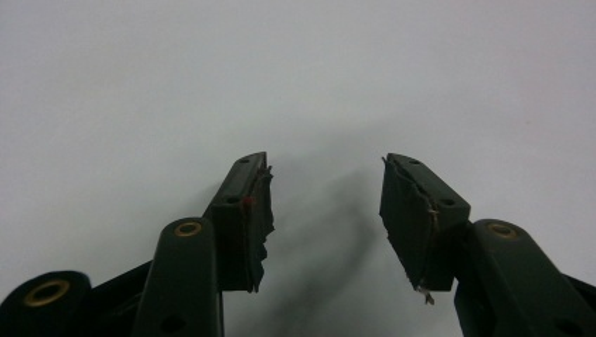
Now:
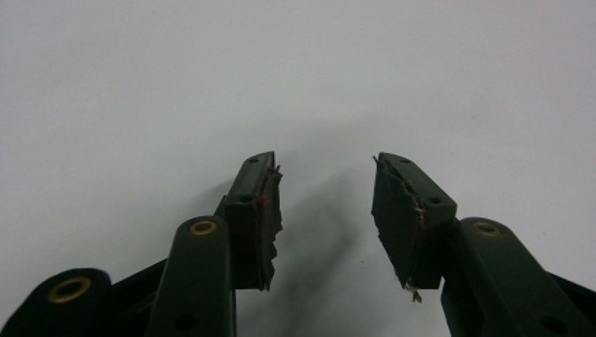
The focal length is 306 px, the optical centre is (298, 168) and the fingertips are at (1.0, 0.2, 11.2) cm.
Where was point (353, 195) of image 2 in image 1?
[366, 197]
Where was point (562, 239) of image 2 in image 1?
out of view
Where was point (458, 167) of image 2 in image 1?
[489, 170]
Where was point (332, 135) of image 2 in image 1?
[347, 137]
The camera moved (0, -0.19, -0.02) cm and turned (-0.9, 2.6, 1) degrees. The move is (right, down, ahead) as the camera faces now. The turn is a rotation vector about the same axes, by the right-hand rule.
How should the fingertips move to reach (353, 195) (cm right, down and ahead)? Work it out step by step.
In image 1: (366, 197)
Lens distortion: small
Without the rotation = (366, 197) rotated by (0.9, -2.6, -1) degrees = (352, 191)
Disparity in y = 191 - 195 = -4 px, too small to triangulate
Estimated depth ≈ 12.5 cm
Right of the camera = (x - centre x) · depth / focal length = (353 - 298) · 12.5 / 306 = 2.2 cm
Down from the camera = (y - centre y) · depth / focal length = (195 - 168) · 12.5 / 306 = 1.1 cm
From the fingertips = (right, down, depth) - fingertips = (2.2, 1.1, 12.5) - (1.0, 0.2, 11.2) = (1.2, 0.9, 1.3) cm
If I closed now, would that point be between the fingertips? maybe
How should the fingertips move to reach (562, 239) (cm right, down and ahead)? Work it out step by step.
In image 1: out of view, so can't triangulate
Estimated depth ≈ 11.9 cm
Right of the camera = (x - centre x) · depth / focal length = (562 - 298) · 11.9 / 306 = 10.3 cm
Down from the camera = (y - centre y) · depth / focal length = (239 - 168) · 11.9 / 306 = 2.8 cm
From the fingertips = (right, down, depth) - fingertips = (10.3, 2.8, 11.9) - (1.0, 0.2, 11.2) = (9.3, 2.6, 0.7) cm
If I closed now, would that point be between the fingertips? no
